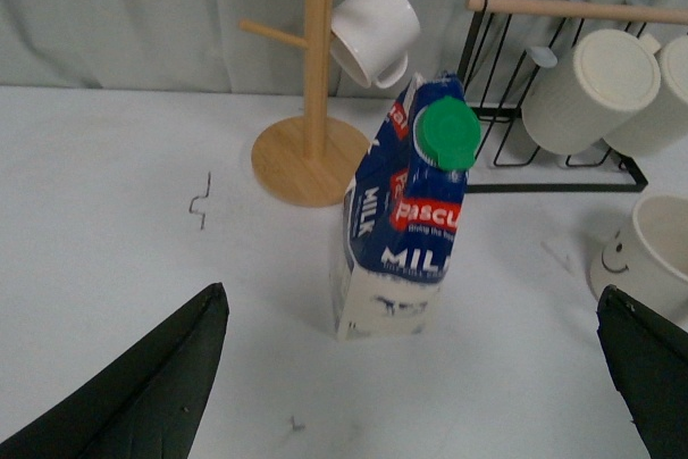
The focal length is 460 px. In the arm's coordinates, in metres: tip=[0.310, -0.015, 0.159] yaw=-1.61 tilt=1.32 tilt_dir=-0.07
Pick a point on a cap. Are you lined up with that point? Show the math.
Cap: at (447, 126)
Where the gripper would land if lowered straight down: below the image
Offset right in the image ≈ 0.034 m
Offset up in the image ≈ 0.116 m
Image right, in the arm's axes = (cos(yaw), sin(yaw)) = (cos(-1.61), sin(-1.61)) = (-0.039, -0.999)
Image up, in the arm's axes = (-sin(yaw), cos(yaw)) = (0.999, -0.039)
Move = offset right × image right + offset up × image up = 0.034 × (-0.039, -0.999) + 0.116 × (0.999, -0.039) = (0.115, -0.038) m
Goal = tip + move = (0.310, -0.015) + (0.115, -0.038) = (0.425, -0.053) m
Distance to move = √(0.115² + (-0.038)²) = 0.121 m
Lined up (within 0.02 m)? 0.121 ≥ 0.02, so no
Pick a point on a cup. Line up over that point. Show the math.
Cup: at (375, 24)
Where the gripper would land if lowered straight down: below the image
Offset right in the image ≈ 0.008 m
Offset up in the image ≈ 0.304 m
Image right, in the arm's axes = (cos(yaw), sin(yaw)) = (cos(-1.61), sin(-1.61)) = (-0.039, -0.999)
Image up, in the arm's axes = (-sin(yaw), cos(yaw)) = (0.999, -0.039)
Move = offset right × image right + offset up × image up = 0.008 × (-0.039, -0.999) + 0.304 × (0.999, -0.039) = (0.303, -0.020) m
Goal = tip + move = (0.310, -0.015) + (0.303, -0.020) = (0.613, -0.035) m
Distance to move = √(0.303² + (-0.020)²) = 0.304 m
Lined up before the move (within 0.02 m)? 0.304 ≥ 0.02, so no
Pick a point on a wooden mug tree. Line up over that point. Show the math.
Wooden mug tree: at (307, 157)
Where the gripper would land if lowered straight down: below the image
Offset right in the image ≈ -0.041 m
Offset up in the image ≈ 0.296 m
Image right, in the arm's axes = (cos(yaw), sin(yaw)) = (cos(-1.61), sin(-1.61)) = (-0.039, -0.999)
Image up, in the arm's axes = (-sin(yaw), cos(yaw)) = (0.999, -0.039)
Move = offset right × image right + offset up × image up = -0.041 × (-0.039, -0.999) + 0.296 × (0.999, -0.039) = (0.297, 0.029) m
Goal = tip + move = (0.310, -0.015) + (0.297, 0.029) = (0.607, 0.014) m
Distance to move = √(0.297² + 0.029²) = 0.298 m
Lined up before the move (within 0.02 m)? 0.298 ≥ 0.02, so no
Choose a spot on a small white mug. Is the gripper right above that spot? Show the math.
Small white mug: at (662, 228)
Where the gripper would land if lowered straight down: below the image
Offset right in the image ≈ 0.280 m
Offset up in the image ≈ 0.206 m
Image right, in the arm's axes = (cos(yaw), sin(yaw)) = (cos(-1.61), sin(-1.61)) = (-0.039, -0.999)
Image up, in the arm's axes = (-sin(yaw), cos(yaw)) = (0.999, -0.039)
Move = offset right × image right + offset up × image up = 0.280 × (-0.039, -0.999) + 0.206 × (0.999, -0.039) = (0.195, -0.288) m
Goal = tip + move = (0.310, -0.015) + (0.195, -0.288) = (0.505, -0.303) m
Distance to move = √(0.195² + (-0.288)²) = 0.348 m
Lined up (within 0.02 m)? 0.348 ≥ 0.02, so no
